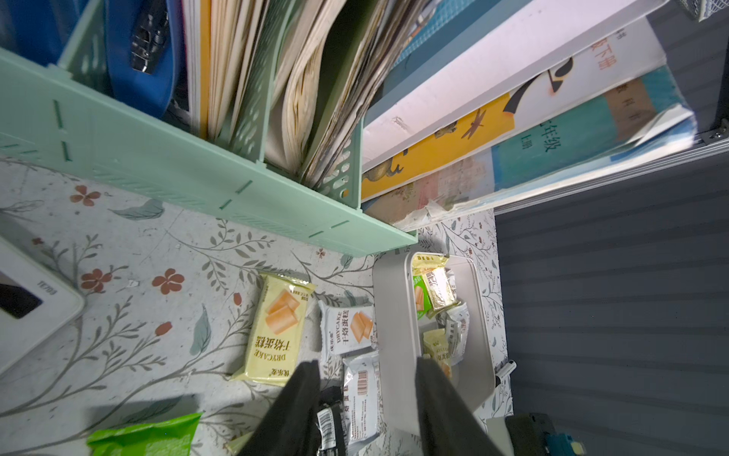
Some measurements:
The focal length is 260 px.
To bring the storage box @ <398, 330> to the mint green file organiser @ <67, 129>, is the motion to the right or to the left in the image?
left
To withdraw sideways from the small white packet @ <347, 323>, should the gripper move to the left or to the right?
right
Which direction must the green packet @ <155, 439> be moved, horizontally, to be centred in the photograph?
right
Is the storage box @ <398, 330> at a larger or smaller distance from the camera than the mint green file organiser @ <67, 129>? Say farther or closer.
farther
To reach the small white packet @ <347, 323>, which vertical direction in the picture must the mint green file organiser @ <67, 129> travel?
down
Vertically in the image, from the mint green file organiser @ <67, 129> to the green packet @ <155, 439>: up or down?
down
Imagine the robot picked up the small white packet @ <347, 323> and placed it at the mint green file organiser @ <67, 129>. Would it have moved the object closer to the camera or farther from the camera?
closer
